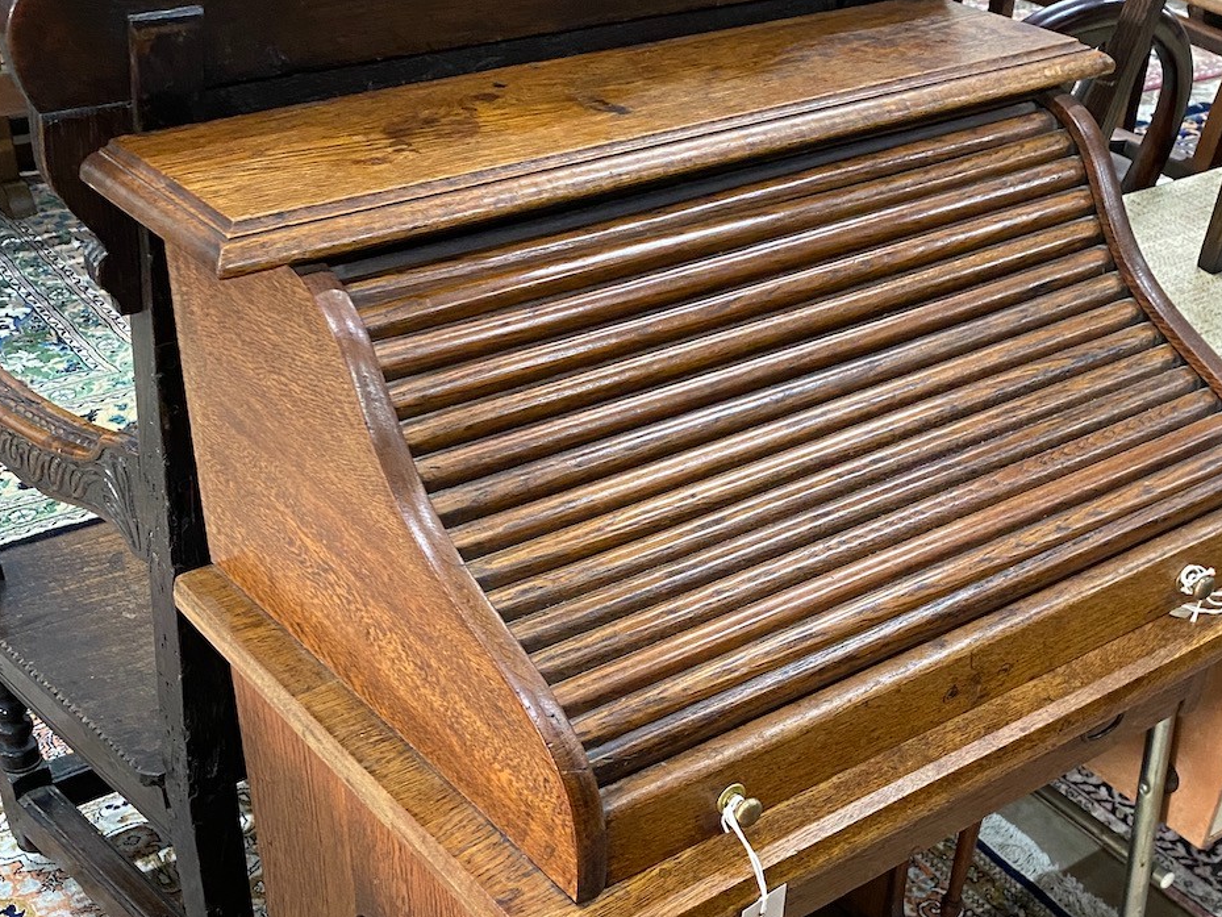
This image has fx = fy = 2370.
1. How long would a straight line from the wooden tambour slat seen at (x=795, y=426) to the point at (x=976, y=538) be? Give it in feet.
~0.6 ft
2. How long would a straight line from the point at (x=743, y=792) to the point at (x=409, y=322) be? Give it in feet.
~1.3 ft
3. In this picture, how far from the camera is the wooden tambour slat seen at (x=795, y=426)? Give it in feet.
~5.9 ft
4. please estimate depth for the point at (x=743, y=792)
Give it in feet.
~5.6 ft
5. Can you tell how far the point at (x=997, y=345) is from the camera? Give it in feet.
~6.4 ft
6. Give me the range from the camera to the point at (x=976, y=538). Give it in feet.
~6.0 ft
